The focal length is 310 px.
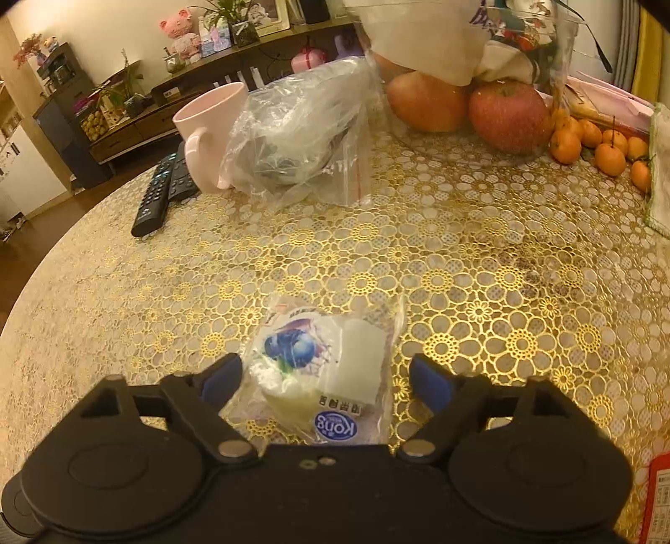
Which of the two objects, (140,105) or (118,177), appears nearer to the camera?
(140,105)

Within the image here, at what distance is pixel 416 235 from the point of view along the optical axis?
0.211 metres

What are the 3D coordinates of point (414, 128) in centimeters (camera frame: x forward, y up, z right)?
(28.0, 16.1, 8.7)

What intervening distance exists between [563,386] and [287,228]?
0.225 m

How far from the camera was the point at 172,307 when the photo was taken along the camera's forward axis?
230mm

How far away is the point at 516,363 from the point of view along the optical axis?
5.68 inches

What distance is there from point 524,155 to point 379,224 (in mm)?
165

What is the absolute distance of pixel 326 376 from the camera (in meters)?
0.112

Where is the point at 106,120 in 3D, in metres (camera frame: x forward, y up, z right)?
(1.514, 1.144, -1.535)

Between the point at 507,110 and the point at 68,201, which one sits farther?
the point at 68,201

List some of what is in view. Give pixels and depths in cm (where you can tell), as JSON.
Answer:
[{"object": "crumpled plastic bag", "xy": [293, 138], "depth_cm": 21.9}, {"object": "clear snack packet", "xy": [323, 368]}, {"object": "pink mug", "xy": [210, 130], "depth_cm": 24.2}]

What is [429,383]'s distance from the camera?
0.108 m

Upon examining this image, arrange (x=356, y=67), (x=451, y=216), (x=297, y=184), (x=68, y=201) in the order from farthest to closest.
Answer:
(x=68, y=201)
(x=356, y=67)
(x=297, y=184)
(x=451, y=216)

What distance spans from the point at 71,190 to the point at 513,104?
125.22 inches

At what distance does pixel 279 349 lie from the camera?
124mm

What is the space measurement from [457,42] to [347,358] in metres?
0.232

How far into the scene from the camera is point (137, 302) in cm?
24.5

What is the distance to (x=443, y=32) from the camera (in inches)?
6.19
